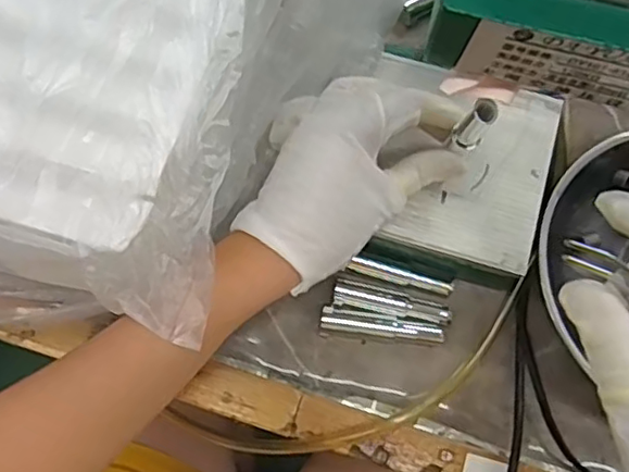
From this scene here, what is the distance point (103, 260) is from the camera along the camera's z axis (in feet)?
0.838

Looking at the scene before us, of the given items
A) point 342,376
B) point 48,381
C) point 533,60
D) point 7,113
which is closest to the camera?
point 533,60

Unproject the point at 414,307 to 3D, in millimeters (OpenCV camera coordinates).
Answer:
(65, 46, 423)

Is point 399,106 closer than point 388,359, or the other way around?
point 399,106

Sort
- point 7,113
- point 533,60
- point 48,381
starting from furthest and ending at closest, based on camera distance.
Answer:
point 48,381 → point 7,113 → point 533,60

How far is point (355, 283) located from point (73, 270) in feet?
0.693

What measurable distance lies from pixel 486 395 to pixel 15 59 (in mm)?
333

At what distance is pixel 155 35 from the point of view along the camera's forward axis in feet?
0.876

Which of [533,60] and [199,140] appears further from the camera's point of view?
[199,140]

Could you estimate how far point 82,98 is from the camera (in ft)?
0.863

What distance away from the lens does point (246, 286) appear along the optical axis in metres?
0.341

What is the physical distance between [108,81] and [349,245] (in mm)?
152

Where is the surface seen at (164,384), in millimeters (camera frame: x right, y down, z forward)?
(-83, 82, 352)

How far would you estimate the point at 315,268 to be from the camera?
34.3 centimetres

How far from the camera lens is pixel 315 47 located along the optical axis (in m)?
0.386

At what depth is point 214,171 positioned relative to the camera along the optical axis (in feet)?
0.896

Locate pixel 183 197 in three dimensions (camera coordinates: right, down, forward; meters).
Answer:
(-0.056, -0.016, 0.272)

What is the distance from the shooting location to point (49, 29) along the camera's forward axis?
0.881 feet

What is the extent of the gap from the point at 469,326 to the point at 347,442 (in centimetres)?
11.3

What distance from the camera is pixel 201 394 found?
15.42 inches

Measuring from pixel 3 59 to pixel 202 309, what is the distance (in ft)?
0.450

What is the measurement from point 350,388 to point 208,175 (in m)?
0.205
